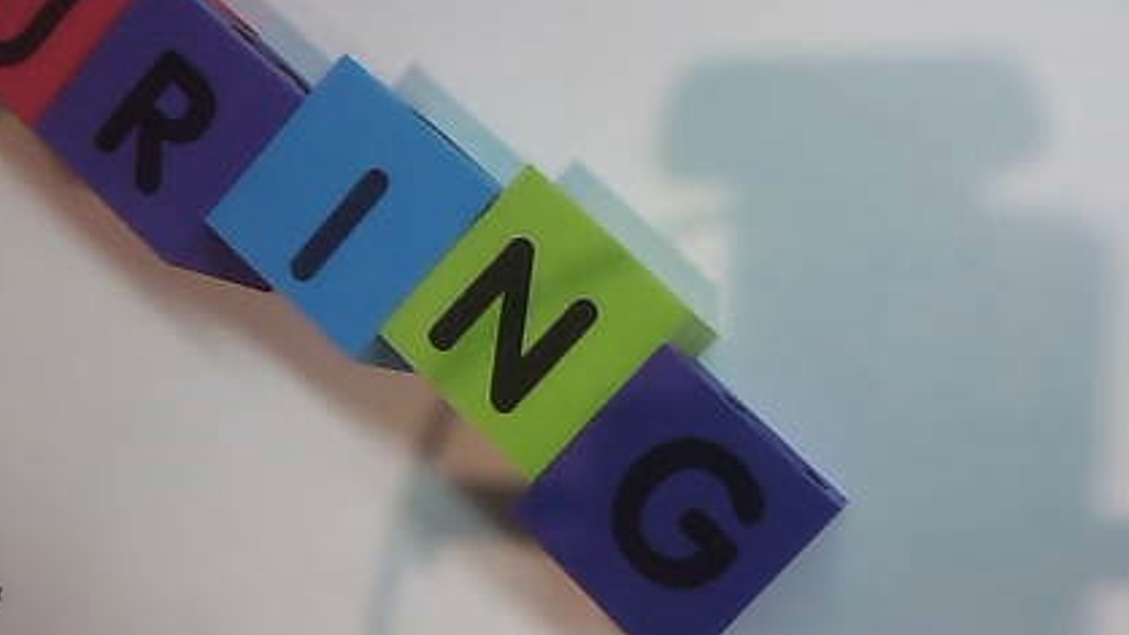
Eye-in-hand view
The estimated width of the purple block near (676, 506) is 4.9 cm.
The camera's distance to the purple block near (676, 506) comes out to 25.4 cm.
